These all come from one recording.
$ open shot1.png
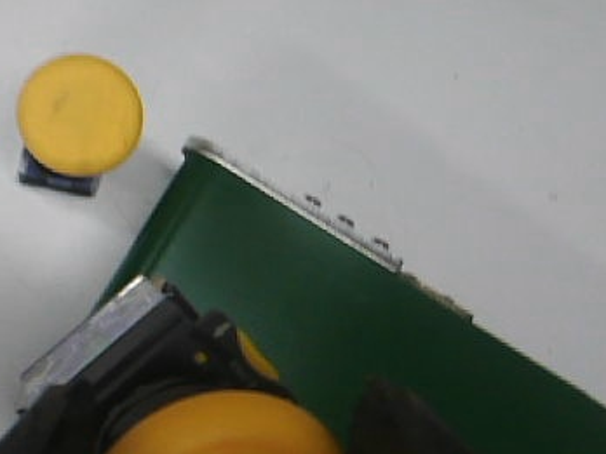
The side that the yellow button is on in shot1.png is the left.
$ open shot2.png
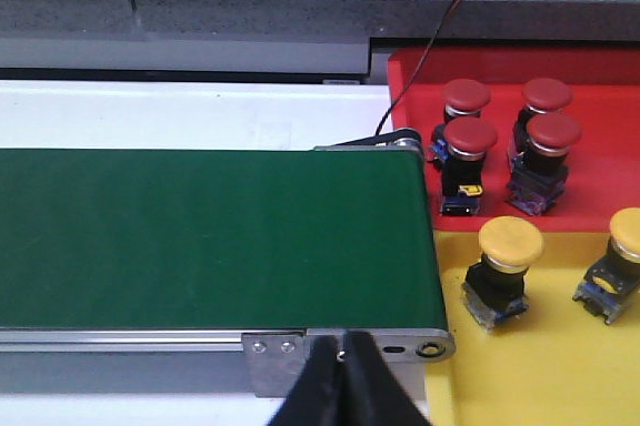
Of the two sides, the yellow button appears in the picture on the right.
